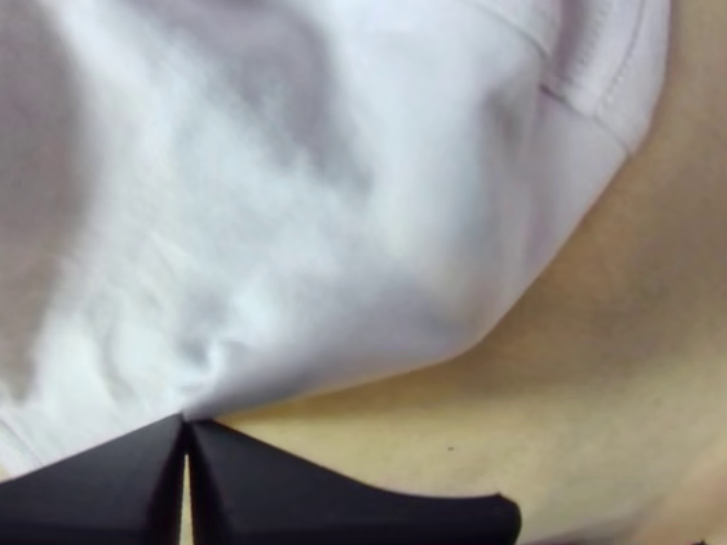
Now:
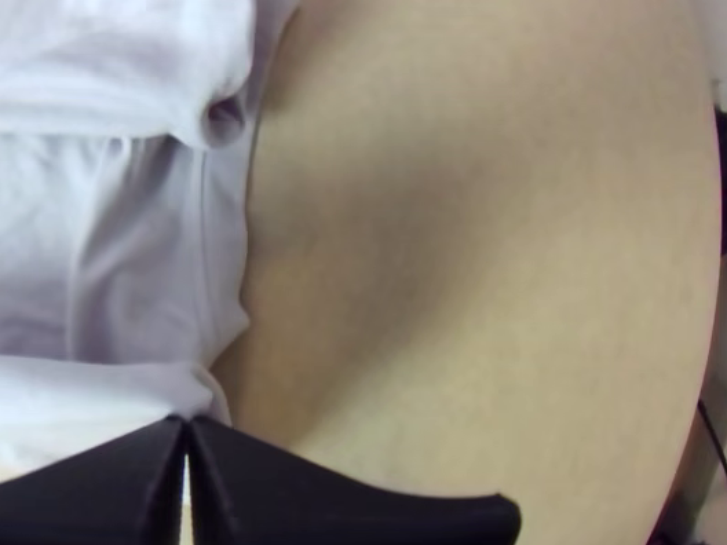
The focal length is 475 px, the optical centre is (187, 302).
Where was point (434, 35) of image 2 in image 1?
out of view
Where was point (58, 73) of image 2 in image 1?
out of view
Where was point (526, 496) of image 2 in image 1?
out of view
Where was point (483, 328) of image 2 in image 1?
out of view
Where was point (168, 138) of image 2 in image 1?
out of view
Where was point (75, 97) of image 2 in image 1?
out of view
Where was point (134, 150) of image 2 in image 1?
out of view
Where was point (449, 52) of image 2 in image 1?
out of view
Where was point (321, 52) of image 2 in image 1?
out of view
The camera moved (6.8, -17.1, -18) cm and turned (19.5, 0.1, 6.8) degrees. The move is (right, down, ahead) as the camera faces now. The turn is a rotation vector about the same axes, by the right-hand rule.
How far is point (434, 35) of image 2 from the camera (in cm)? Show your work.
In image 1: out of view, so can't triangulate
Depth by eye ≈ 17.3 cm
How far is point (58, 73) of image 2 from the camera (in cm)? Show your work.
In image 1: out of view, so can't triangulate
Depth by eye ≈ 18.9 cm
